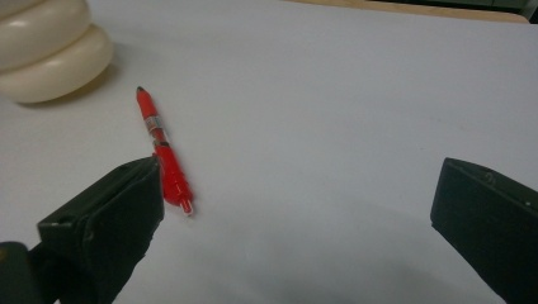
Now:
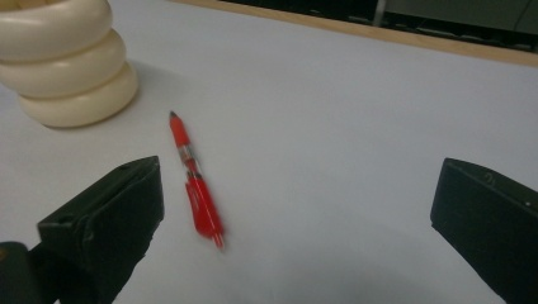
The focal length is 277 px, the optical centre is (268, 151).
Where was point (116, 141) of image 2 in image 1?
[81, 119]
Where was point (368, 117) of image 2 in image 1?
[344, 79]
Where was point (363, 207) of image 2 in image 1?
[339, 163]
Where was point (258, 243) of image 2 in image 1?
[228, 206]
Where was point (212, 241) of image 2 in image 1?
[180, 206]
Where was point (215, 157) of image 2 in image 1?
[185, 127]
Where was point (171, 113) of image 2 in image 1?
[139, 87]
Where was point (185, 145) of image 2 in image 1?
[153, 116]
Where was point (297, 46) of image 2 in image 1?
[272, 18]
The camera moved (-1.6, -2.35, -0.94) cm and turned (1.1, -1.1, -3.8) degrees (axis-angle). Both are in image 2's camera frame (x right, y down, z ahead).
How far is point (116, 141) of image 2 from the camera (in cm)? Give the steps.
In image 1: (81, 119)
Lens distortion: small
Without the rotation = (81, 119) rotated by (-1.1, 1.1, 3.8) degrees = (91, 113)
Disparity in y = 113 − 141 = -28 px
Pixels from centre = 113 − 151 = -38 px
Depth = (focal length × move down − pixels from centre × move ahead) ÷ disparity = (277 × (-2.35) − (-38) × (-0.94)) ÷ (-28) = (-650.95 − 35.72) ÷ (-28) = -686.67 ÷ (-28) = 24.5 cm
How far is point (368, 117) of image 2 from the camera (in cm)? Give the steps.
In image 1: (344, 79)
Lens distortion: small
Without the rotation = (344, 79) rotated by (-1.1, 1.1, 3.8) degrees = (354, 90)
Disparity in y = 90 − 117 = -27 px
Pixels from centre = 90 − 151 = -61 px
Depth = (focal length × move down − pixels from centre × move ahead) ÷ disparity = (277 × (-2.35) − (-61) × (-0.94)) ÷ (-27) = (-650.95 − 57.34) ÷ (-27) = -708.29 ÷ (-27) = 26.2 cm
